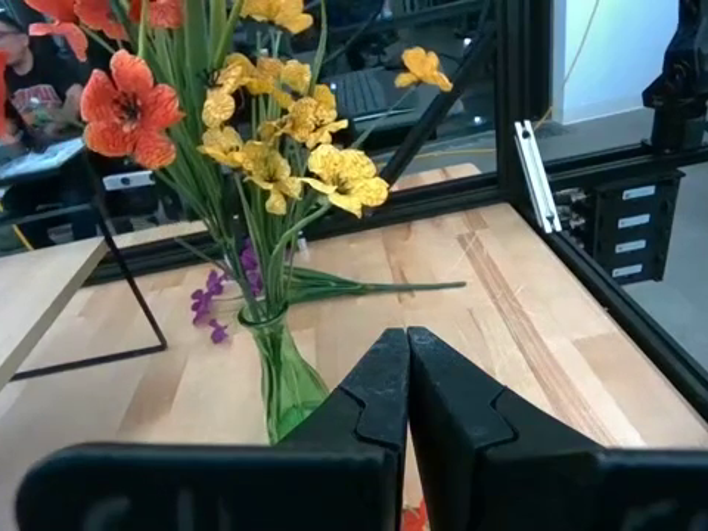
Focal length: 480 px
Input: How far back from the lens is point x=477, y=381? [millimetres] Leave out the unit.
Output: 78
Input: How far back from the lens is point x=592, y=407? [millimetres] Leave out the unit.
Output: 375
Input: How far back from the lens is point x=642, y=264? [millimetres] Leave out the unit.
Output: 766
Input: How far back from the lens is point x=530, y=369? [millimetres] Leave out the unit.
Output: 421
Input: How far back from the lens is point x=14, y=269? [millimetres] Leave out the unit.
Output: 433
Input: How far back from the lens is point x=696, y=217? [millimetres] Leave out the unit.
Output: 2370
